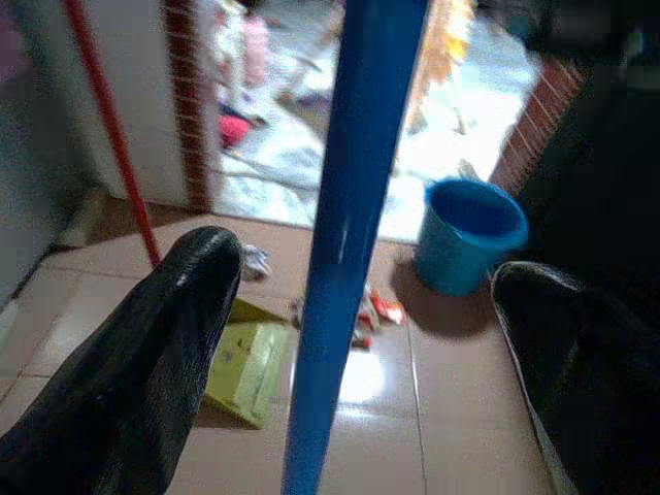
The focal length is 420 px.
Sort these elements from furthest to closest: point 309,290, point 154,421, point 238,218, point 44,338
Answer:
point 238,218 → point 44,338 → point 309,290 → point 154,421

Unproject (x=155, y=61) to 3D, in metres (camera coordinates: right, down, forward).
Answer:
(-0.430, -0.448, 1.006)

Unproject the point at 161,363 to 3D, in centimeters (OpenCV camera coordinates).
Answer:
(-2.6, 1.8, 6.4)

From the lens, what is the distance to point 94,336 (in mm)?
63

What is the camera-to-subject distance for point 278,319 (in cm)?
105.7

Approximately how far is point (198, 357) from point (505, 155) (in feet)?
4.63

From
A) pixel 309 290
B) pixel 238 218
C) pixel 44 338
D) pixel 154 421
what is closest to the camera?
pixel 154 421

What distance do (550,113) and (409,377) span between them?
31.25 inches

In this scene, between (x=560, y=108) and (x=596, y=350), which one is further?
(x=560, y=108)

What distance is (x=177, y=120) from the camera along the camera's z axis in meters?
1.11

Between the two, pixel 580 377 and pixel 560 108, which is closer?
pixel 580 377

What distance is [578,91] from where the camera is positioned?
3.352ft

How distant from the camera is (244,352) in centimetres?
100.2

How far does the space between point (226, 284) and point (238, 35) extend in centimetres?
166.3

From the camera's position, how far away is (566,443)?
0.07 m

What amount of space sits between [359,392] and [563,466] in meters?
0.97

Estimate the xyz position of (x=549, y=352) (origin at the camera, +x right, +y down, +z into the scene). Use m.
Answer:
(0.042, 0.020, 0.080)

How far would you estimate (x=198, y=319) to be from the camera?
7.8 cm

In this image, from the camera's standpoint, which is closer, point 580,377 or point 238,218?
point 580,377

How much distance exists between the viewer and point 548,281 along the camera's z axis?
0.09 m

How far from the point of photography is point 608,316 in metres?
0.07

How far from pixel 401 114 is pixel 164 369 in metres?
0.05

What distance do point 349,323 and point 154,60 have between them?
3.665 feet
